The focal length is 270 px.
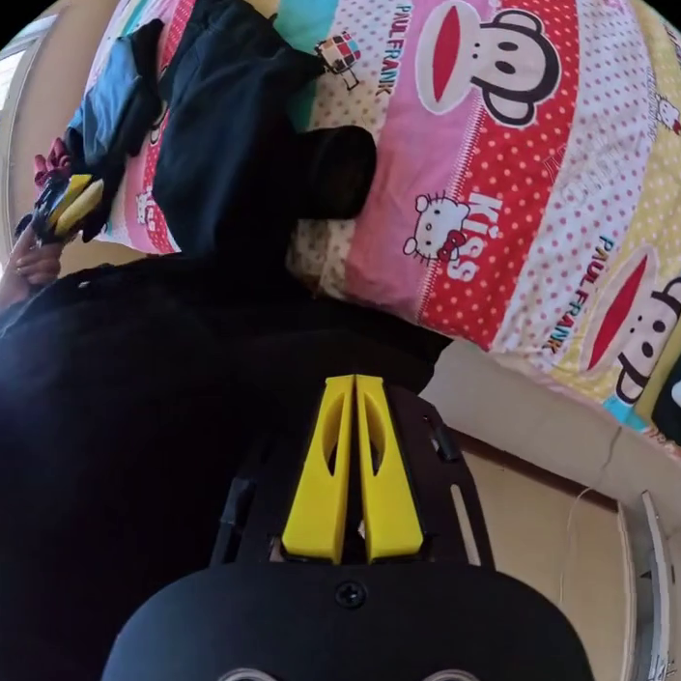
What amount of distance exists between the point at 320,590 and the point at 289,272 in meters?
0.378

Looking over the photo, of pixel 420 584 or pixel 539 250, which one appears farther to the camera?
pixel 539 250

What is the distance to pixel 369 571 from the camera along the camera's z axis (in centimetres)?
4.1

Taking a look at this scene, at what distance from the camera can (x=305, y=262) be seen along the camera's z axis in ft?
1.188

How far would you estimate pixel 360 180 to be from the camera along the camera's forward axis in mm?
288

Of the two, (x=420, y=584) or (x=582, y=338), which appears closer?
(x=420, y=584)

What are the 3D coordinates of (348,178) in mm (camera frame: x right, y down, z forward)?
(7, -184, 281)

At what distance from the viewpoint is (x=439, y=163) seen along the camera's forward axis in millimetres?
259

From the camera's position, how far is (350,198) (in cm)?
29.6

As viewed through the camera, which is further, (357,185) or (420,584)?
(357,185)

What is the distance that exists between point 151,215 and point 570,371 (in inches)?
30.93

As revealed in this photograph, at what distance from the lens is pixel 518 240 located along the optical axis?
0.251 metres

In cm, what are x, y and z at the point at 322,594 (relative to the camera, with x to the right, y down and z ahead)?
(-0.4, 4.8, 3.7)

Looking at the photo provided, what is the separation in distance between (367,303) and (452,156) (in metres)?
0.208

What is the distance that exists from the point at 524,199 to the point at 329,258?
241 millimetres

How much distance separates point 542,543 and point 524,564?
0.125 meters

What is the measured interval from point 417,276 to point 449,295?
4.2 centimetres

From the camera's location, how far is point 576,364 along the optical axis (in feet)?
0.866

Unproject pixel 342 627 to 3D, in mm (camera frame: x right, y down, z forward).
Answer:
(0, 51, 31)

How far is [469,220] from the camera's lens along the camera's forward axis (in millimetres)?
264

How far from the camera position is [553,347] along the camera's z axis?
0.901 ft
